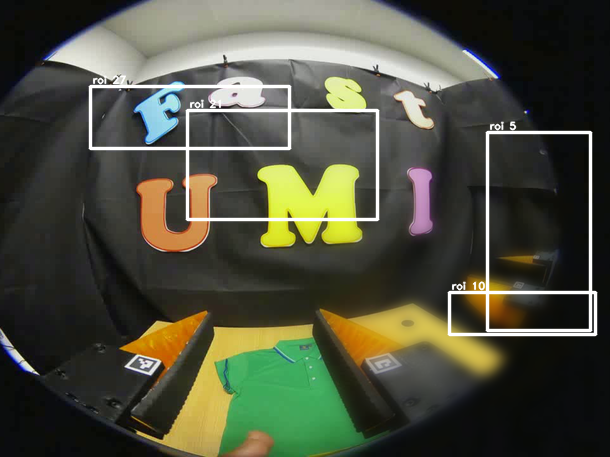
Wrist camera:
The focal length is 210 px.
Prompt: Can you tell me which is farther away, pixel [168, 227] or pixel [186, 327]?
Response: Pixel [168, 227]

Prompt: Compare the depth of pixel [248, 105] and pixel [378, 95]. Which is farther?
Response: Pixel [378, 95]

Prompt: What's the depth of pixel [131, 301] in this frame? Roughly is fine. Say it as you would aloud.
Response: Five hundred twenty-six millimetres

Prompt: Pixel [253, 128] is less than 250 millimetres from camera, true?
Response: No

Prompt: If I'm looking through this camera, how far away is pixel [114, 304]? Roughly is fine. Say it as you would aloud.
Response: Four hundred eighty-four millimetres

